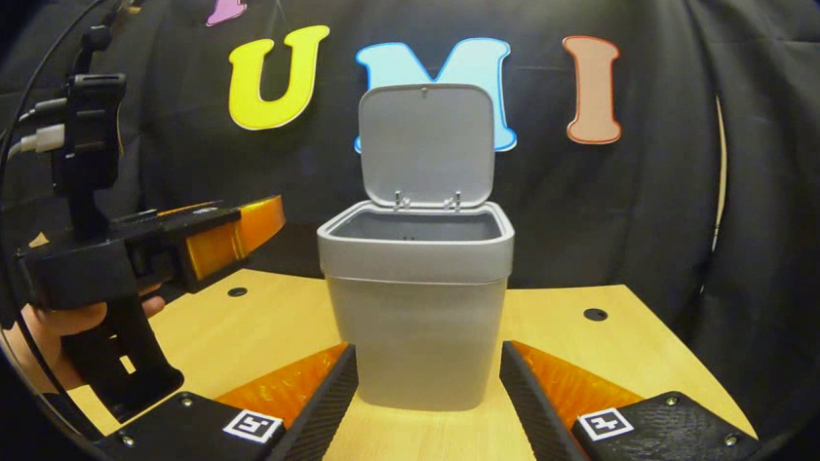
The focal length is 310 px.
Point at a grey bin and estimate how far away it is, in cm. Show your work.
Location: (414, 249)
Edges: (319, 247), (512, 247)
Apparent span = 512 − 319 = 193 px
Real span ≈ 17.6 cm
Distance = focal length × real span / apparent span = 310 × 17.6 / 193 = 28.3 cm
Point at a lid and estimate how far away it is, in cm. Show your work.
Location: (428, 122)
Edges: (361, 146), (493, 146)
Apparent span = 493 − 361 = 132 px
Real span ≈ 19.0 cm
Distance = focal length × real span / apparent span = 310 × 19.0 / 132 = 44.6 cm
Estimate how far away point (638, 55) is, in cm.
53.2
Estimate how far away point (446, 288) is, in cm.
27.7
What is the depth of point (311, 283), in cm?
73.8
